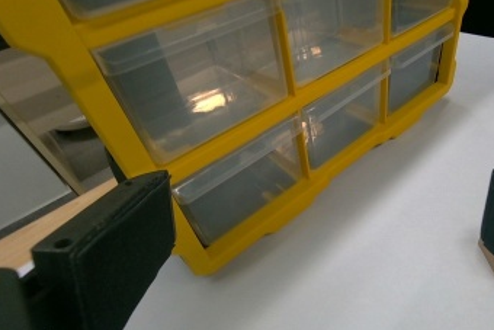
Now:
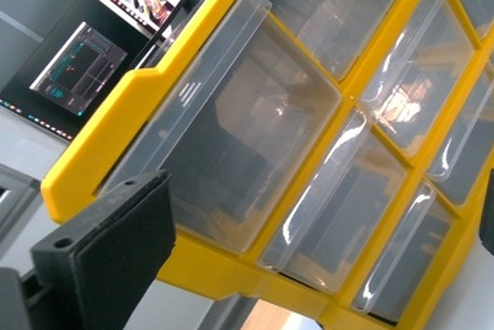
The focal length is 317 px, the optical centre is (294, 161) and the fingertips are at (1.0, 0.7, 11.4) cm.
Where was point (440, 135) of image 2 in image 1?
[327, 87]
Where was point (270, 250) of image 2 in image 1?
[114, 48]
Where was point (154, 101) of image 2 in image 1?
out of view
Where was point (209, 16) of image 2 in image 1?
out of view
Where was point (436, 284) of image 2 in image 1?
[259, 225]
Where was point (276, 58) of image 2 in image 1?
out of view
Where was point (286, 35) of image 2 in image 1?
out of view
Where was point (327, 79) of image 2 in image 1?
out of view
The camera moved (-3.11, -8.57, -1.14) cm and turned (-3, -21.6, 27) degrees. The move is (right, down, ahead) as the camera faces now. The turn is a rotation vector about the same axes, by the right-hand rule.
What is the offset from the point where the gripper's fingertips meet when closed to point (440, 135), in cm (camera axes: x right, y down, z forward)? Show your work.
Same point in image 1: (327, 87)
Lens distortion: small
With the camera's turn undone = (327, 87) rotated by (3, 21.6, -27) degrees = (408, 24)
Parallax in y = 24 - 135 = -111 px
Pixels from centre = 24 - 161 = -137 px
Depth = (focal length * move down - pixels from centre * move ahead) / parallax = (317 * (-8.57) - (-137) * (-1.14)) / (-111) = (-2716.69 - 156.18) / (-111) = -2872.87 / (-111) = 25.9 cm
Right of the camera: about 12.1 cm
Down from the camera: about -2.1 cm
Offset = (right, down, depth) - fingertips = (12.1, -2.1, 25.9) - (1.0, 0.7, 11.4) = (11.1, -2.8, 14.5) cm
Between the fingers? no
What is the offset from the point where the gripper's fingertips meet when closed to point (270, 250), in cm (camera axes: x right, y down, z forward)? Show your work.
Same point in image 1: (114, 48)
Lens distortion: small
With the camera's turn undone = (114, 48) rotated by (3, 21.6, -27) degrees = (215, 104)
Parallax in y = 104 - 250 = -146 px
Pixels from centre = 104 - 161 = -57 px
Depth = (focal length * move down - pixels from centre * move ahead) / parallax = (317 * (-8.57) - (-57) * (-1.14)) / (-146) = (-2716.69 - 64.98) / (-146) = -2781.67 / (-146) = 19.1 cm
Right of the camera = (x - centre x) * depth / focal length = (270 - 294) * 19.1 / 317 = -1.4 cm
Down from the camera = (y - centre y) * depth / focal length = (250 - 161) * 19.1 / 317 = 5.4 cm
Offset = (right, down, depth) - fingertips = (-1.4, 5.4, 19.1) - (1.0, 0.7, 11.4) = (-2.4, 4.7, 7.7) cm
Between the fingers? no
